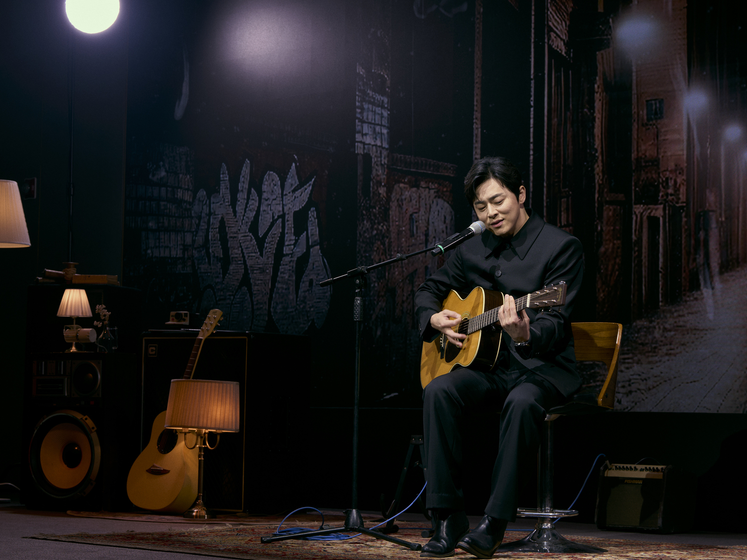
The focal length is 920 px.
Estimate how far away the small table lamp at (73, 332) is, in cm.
425.8
